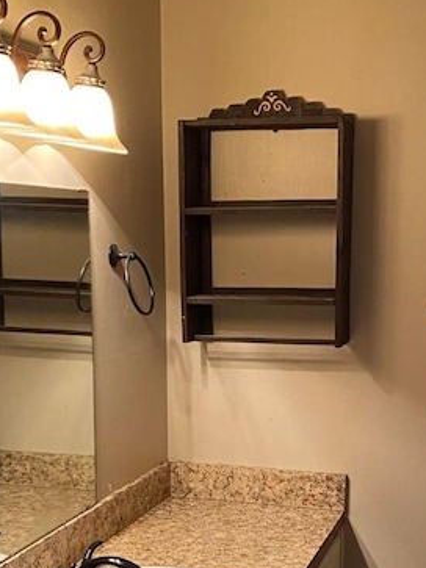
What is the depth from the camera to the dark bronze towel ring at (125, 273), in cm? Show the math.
Edges: (112, 244), (152, 314)
Actual size across the view: about 19.8 cm
Size in the image = sqrt((152 - 112)^2 + (314 - 244)^2) = 81 px
Focal length: about 930 px
Distance from the camera = focal length * actual size / size in the image = 930 * 19.8 / 81 = 227.3 cm
